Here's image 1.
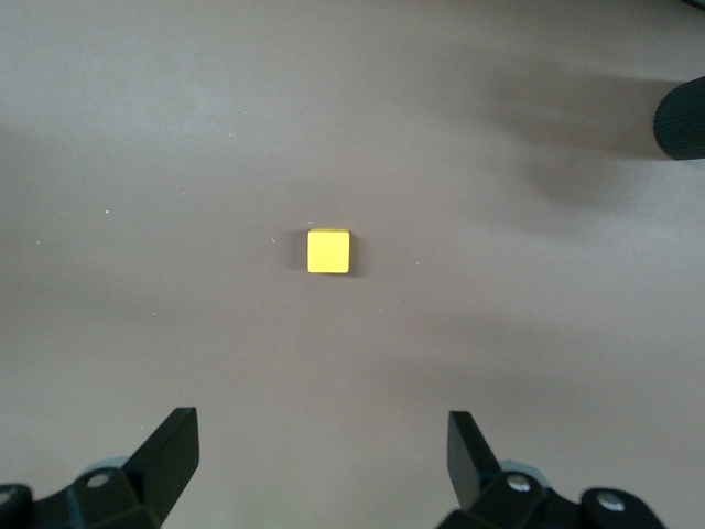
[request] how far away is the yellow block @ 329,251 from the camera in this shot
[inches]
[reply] 20.1
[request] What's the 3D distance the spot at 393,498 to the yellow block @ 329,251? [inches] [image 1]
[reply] 15.3
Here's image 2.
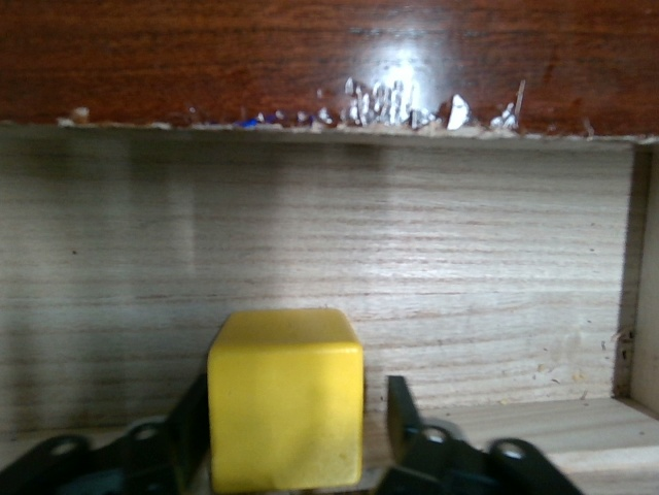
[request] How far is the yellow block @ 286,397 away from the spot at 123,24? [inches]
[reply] 4.3
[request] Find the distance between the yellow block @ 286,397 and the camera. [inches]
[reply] 5.1
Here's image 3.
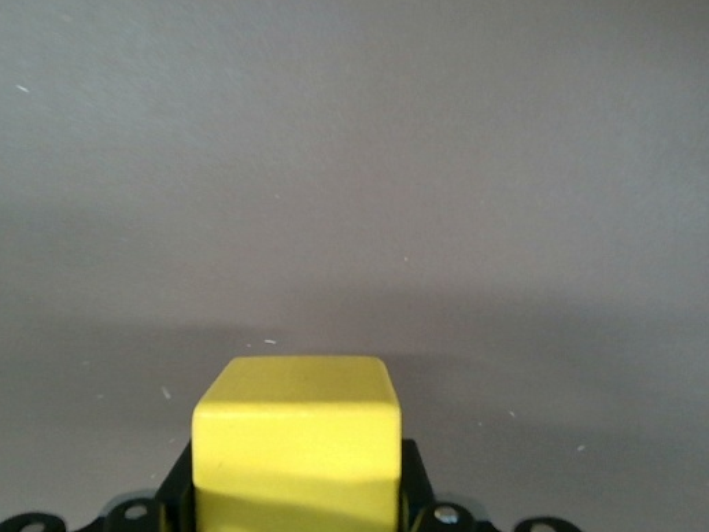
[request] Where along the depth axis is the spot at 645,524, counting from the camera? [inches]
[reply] 9.9
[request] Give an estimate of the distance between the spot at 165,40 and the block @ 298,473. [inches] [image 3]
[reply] 7.1
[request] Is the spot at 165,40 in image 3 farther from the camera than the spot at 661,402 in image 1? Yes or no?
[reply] no
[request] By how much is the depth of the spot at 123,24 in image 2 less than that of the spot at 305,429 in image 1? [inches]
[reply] 20.8
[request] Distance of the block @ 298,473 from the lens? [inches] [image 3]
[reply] 5.1
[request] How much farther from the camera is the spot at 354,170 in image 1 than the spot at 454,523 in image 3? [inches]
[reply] 17.2
